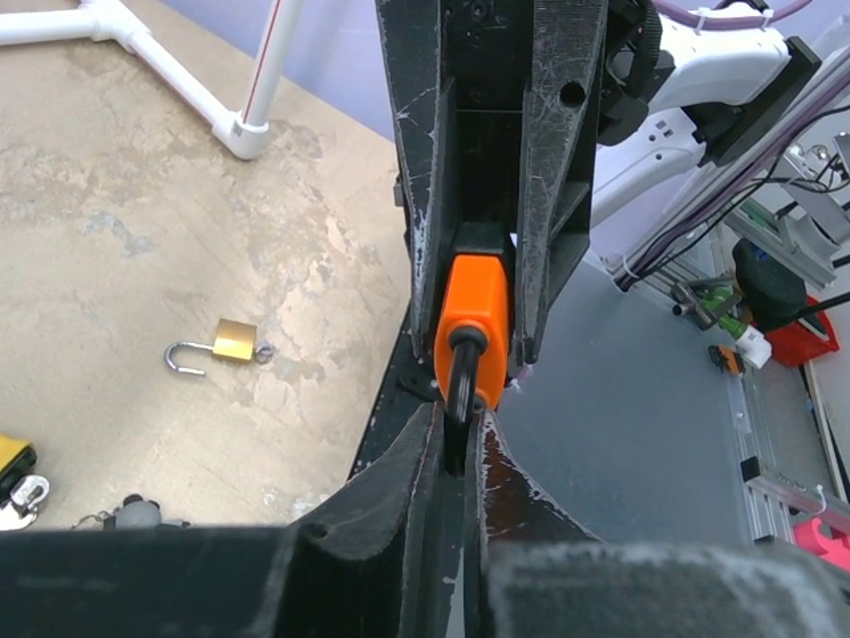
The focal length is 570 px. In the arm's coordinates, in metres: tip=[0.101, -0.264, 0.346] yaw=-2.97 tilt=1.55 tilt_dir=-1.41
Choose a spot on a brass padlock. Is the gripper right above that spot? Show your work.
Brass padlock: pixel (235, 346)
Going straight down, the gripper lands at: (458, 417)
Error right in the picture ≈ -0.051 m
Error up in the picture ≈ 0.224 m
Picture right, in the arm's axes = (cos(yaw), sin(yaw)) = (cos(-2.97), sin(-2.97)) = (-0.985, -0.171)
Picture up, in the arm's axes = (-sin(yaw), cos(yaw)) = (0.171, -0.985)
Move = error right * picture right + error up * picture up = -0.051 * (-0.985, -0.171) + 0.224 * (0.171, -0.985) = (0.089, -0.212) m
New position = tip + move = (0.101, -0.264) + (0.089, -0.212) = (0.190, -0.476) m
Distance to move = sqrt(0.089^2 + (-0.212)^2) = 0.230 m
Lined up (within 0.02 m)? 0.230 >= 0.02, so no
